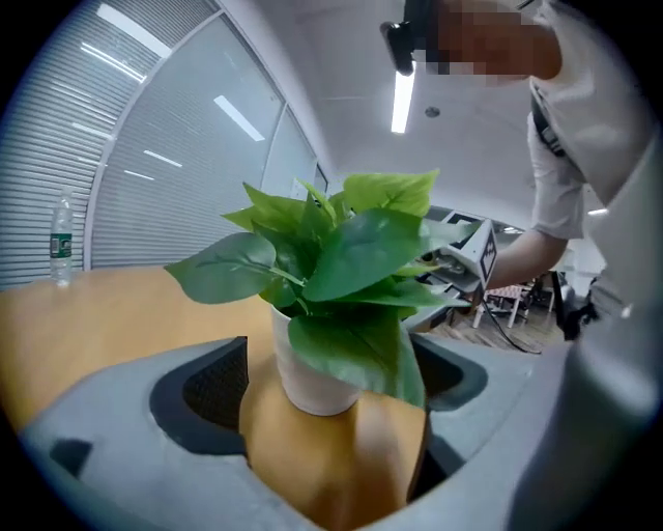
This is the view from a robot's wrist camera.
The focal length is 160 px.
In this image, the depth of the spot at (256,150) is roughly 41.4 in.
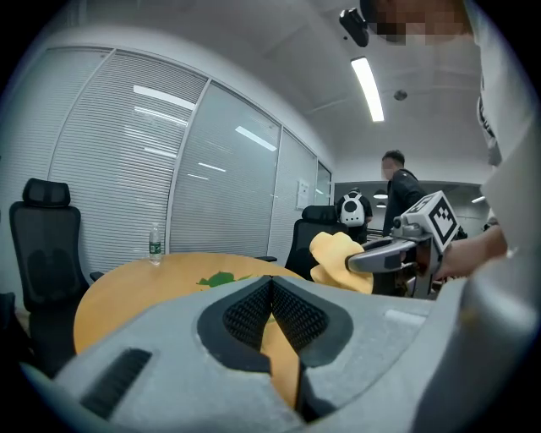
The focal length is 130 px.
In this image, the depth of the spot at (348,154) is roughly 112.8 in.
